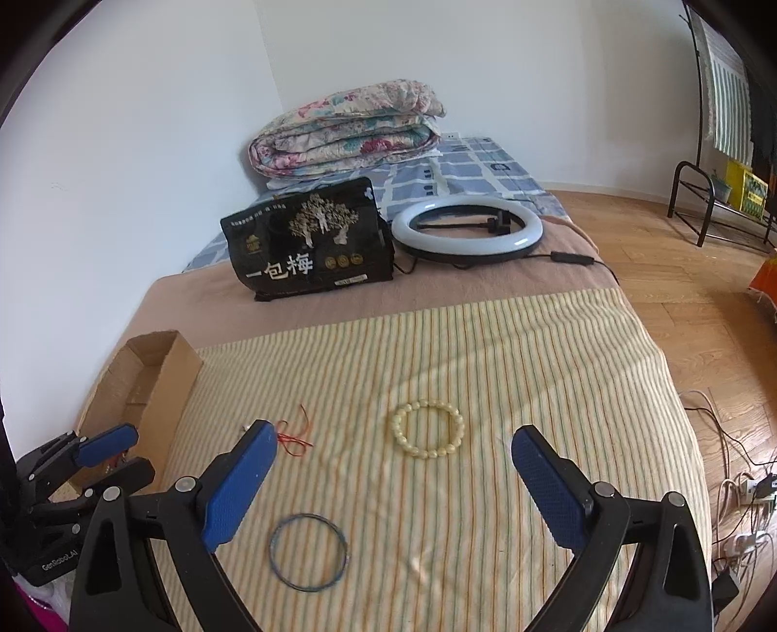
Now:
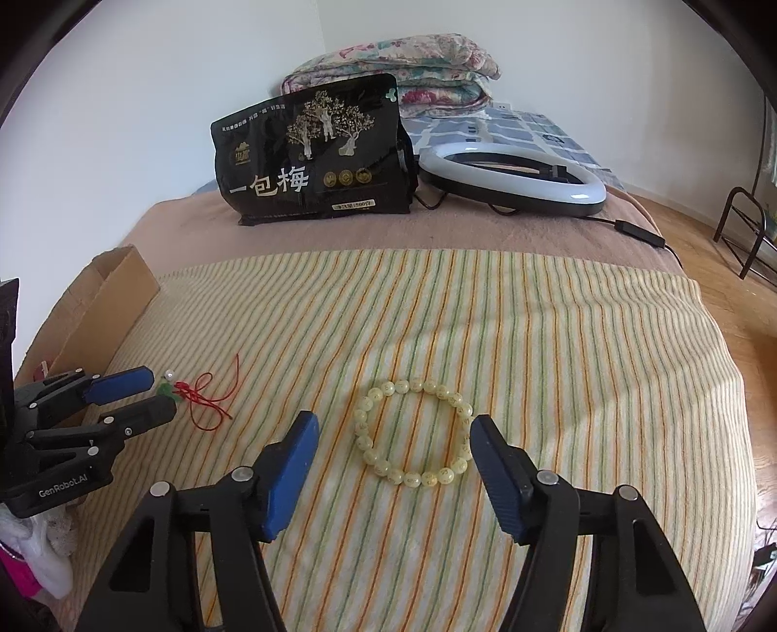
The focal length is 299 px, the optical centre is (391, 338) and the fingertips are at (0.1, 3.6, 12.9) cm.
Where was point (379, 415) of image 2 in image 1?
[406, 424]
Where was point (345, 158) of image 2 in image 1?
[340, 246]
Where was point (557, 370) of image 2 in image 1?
[506, 379]
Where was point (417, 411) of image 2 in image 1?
[427, 417]
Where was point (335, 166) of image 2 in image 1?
[333, 252]
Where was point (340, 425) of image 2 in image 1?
[384, 433]
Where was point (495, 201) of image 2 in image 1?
[455, 261]
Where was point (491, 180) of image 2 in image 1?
[450, 245]
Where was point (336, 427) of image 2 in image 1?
[383, 435]
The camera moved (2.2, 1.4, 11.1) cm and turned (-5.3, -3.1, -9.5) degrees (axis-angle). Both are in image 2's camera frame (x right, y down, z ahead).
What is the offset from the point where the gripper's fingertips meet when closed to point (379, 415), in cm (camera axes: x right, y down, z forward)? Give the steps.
In image 1: (406, 424)
Lens distortion: small
With the camera's turn undone = (406, 424) rotated by (5.3, 3.1, 9.5) degrees = (410, 398)
Parallax in x = 410 − 379 = 31 px
Pixels from centre = 410 − 391 = 19 px
Depth = (focal length × move right − pixels from centre × move ahead) / parallax = (299 × 2.2 − 19 × 11.1) / 31 = (657.8 − 210.9) / 31 = 446.9 / 31 = 14.4 cm
Right of the camera = (x − centre x) × depth / focal length = (379 − 391) × 14.4 / 299 = -0.6 cm
Down from the camera = (y − centre y) × depth / focal length = (415 − 338) × 14.4 / 299 = 3.7 cm
Offset = (right, down, depth) − fingertips = (-0.6, 3.7, 14.4) − (0.1, 3.6, 12.9) = (-0.7, 0.1, 1.5) cm
Would closing now pinch that exact spot? maybe
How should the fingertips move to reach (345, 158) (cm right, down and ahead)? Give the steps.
In image 1: (340, 246)
Lens distortion: too large to triangulate
Estimated depth ≈ 25.4 cm
Right of the camera ≈ -4.5 cm
Down from the camera ≈ -17.6 cm
Offset = (right, down, depth) − fingertips = (-4.5, -17.6, 25.4) − (0.1, 3.6, 12.9) = (-4.6, -21.2, 12.5) cm
Would closing now pinch that exact spot? no
